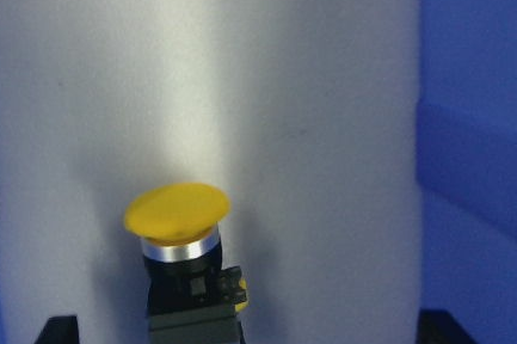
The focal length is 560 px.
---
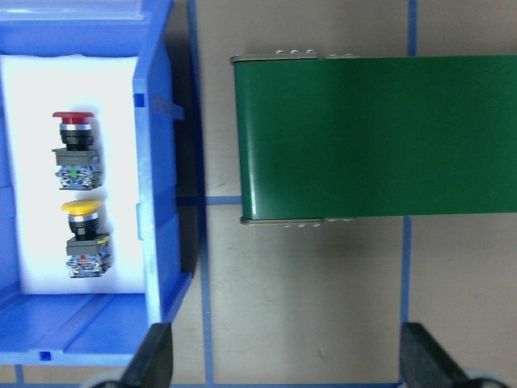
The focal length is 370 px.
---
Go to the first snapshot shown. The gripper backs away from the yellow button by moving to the right.
